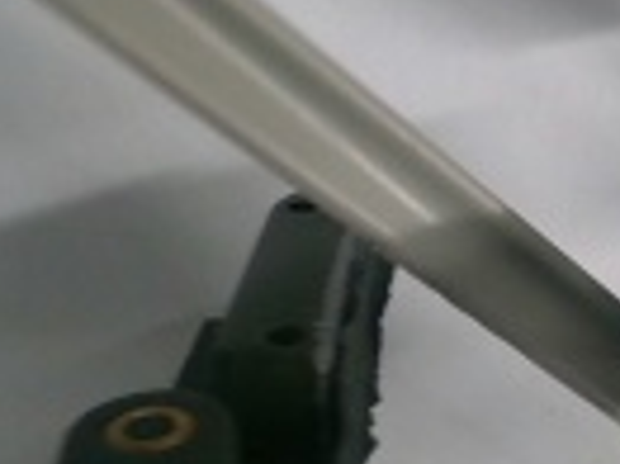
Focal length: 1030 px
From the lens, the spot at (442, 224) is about nine centimetres away.
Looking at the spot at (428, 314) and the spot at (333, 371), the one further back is the spot at (428, 314).
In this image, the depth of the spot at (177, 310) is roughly twelve centimetres.
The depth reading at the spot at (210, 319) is eleven centimetres.
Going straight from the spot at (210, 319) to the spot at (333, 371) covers four centimetres.
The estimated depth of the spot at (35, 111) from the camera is eleven centimetres.
